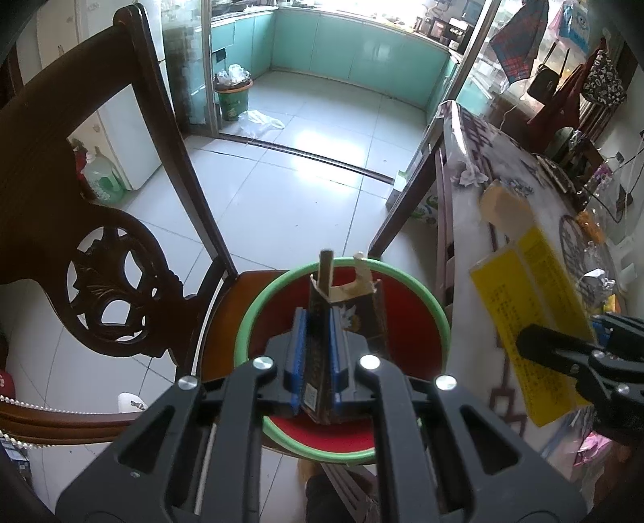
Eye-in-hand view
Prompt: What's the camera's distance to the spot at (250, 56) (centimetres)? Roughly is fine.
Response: Depth: 157 cm.

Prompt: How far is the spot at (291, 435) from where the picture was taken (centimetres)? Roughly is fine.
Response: About 20 cm from the camera.

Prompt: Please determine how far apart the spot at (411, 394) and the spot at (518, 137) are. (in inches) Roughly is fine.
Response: About 50 in apart.

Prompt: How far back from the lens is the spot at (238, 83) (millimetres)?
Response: Around 1267 mm.

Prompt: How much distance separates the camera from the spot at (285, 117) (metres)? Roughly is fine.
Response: Estimated at 1.58 m.

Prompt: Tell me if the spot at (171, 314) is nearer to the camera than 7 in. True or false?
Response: False.

